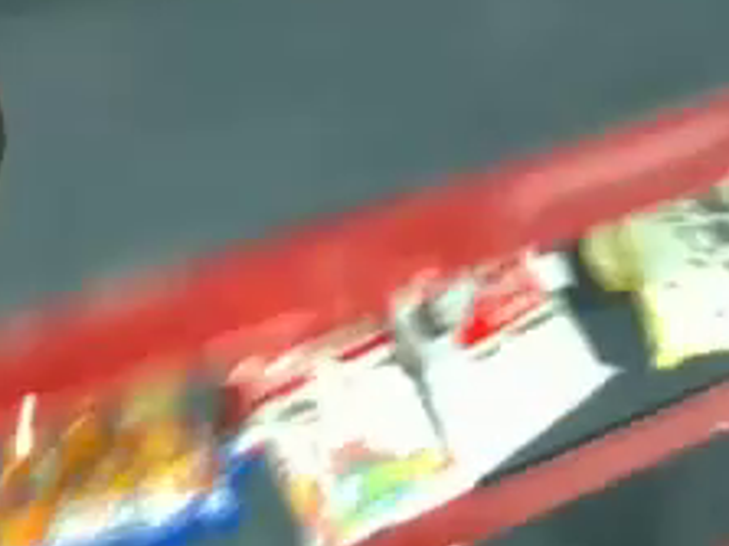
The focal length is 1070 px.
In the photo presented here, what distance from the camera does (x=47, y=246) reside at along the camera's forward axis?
0.366m

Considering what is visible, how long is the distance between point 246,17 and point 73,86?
7.8cm

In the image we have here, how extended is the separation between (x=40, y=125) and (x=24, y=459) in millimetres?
364

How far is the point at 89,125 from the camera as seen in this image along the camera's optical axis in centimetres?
39.7

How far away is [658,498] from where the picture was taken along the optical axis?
1173mm

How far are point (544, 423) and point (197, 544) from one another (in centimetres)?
25.7

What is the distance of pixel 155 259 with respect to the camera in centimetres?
36.5

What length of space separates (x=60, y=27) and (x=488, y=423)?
0.453 metres

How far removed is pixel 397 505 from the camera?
0.739 metres

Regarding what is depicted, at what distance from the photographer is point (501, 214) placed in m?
0.408

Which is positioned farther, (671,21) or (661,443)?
(661,443)

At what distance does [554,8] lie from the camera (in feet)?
1.474

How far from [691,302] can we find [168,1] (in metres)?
0.530

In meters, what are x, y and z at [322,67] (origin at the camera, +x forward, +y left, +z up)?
(0.422, 0.017, 0.083)

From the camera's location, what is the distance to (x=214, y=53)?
1.384ft

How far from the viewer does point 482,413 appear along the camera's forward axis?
2.515ft

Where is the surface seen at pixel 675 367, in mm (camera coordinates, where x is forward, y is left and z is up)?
(820, -235, -71)

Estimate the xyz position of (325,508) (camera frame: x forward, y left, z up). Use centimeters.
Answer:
(72.8, 2.6, -15.7)

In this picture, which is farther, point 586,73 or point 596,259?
point 596,259

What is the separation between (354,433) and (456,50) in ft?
1.220

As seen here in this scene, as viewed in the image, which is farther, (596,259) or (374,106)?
(596,259)
